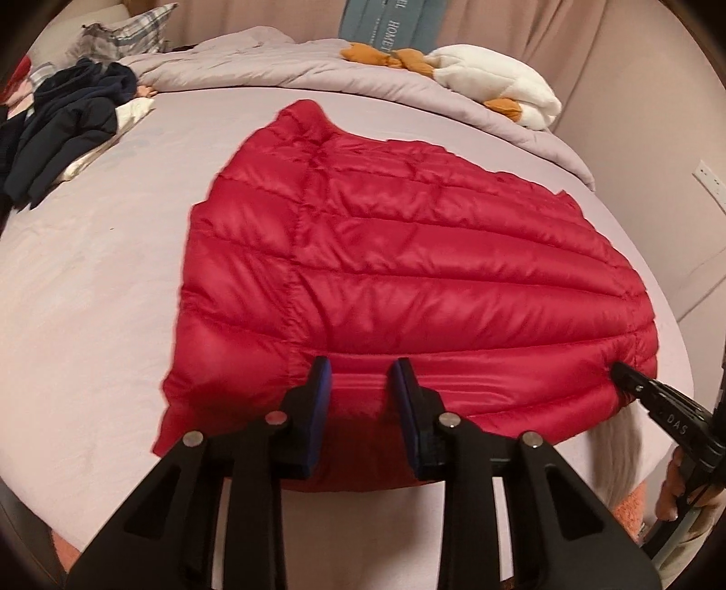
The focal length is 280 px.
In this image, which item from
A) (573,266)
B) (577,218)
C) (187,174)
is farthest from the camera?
(187,174)

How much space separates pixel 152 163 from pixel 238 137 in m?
0.129

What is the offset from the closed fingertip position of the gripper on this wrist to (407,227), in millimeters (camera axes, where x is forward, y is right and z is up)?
(3, 22, 69)

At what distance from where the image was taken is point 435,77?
25.01 inches

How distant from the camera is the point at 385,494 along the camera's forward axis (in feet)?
0.394

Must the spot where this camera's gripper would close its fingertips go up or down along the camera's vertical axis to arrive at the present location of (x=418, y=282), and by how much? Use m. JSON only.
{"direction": "up", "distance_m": 0.041}

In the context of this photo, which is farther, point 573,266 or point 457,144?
point 457,144

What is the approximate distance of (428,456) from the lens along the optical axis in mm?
65

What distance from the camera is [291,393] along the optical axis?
3.48 inches

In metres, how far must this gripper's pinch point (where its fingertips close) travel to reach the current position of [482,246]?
0.086

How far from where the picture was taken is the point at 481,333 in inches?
4.63

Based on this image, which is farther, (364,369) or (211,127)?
(211,127)

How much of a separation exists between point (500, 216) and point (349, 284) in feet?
0.333

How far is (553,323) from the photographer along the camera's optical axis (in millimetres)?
122

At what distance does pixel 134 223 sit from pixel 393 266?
0.248 meters

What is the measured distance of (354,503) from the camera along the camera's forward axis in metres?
0.115

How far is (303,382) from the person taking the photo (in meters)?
0.107

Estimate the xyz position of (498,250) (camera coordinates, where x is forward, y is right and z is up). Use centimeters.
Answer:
(13.2, 7.0, 2.4)

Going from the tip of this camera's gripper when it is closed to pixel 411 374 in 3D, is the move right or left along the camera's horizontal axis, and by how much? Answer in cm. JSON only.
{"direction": "right", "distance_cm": 1.9}

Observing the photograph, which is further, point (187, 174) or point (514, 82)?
point (514, 82)

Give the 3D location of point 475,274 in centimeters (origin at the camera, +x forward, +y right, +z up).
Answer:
(12.7, 5.4, 1.1)

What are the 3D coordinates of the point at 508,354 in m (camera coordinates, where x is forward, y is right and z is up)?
(0.120, 0.070, -0.028)

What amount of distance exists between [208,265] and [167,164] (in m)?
0.282

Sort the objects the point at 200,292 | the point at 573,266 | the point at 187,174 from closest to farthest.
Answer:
the point at 200,292, the point at 573,266, the point at 187,174

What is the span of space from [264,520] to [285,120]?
227mm

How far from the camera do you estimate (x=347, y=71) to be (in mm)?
527

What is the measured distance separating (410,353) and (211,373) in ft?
0.271
